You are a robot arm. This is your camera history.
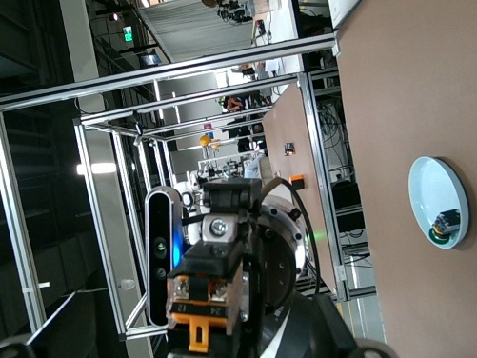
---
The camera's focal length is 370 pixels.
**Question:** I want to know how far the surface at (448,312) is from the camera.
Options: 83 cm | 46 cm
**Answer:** 83 cm

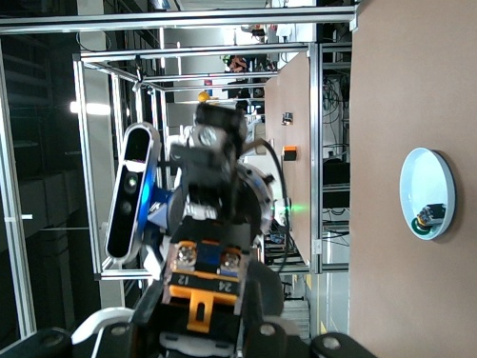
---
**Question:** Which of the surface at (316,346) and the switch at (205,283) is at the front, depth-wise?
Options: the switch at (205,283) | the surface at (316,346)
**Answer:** the surface at (316,346)

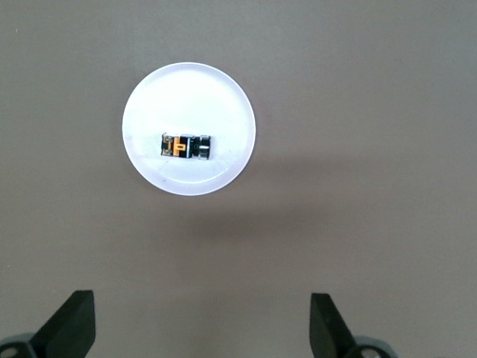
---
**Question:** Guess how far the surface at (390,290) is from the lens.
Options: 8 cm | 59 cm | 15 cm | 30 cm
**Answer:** 59 cm

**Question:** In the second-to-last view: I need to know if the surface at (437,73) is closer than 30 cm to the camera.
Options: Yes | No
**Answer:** No

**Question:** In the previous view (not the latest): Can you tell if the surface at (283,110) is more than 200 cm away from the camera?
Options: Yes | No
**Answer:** Yes

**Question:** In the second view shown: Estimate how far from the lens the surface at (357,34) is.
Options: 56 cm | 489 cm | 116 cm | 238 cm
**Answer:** 116 cm

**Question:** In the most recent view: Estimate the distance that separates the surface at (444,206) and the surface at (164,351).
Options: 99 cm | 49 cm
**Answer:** 49 cm

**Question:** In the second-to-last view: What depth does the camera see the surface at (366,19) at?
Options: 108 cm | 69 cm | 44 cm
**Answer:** 108 cm

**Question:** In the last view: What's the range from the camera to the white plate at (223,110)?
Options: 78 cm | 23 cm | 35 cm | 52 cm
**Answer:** 52 cm

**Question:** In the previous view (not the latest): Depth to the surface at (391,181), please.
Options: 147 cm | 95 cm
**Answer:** 95 cm

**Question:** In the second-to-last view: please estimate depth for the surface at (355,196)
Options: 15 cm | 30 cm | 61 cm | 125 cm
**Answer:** 125 cm

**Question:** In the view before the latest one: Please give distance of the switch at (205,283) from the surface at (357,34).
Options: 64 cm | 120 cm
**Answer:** 120 cm

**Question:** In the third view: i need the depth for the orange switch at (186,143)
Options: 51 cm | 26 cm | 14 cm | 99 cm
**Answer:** 51 cm

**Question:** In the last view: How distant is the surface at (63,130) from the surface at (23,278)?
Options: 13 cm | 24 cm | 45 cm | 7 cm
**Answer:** 24 cm

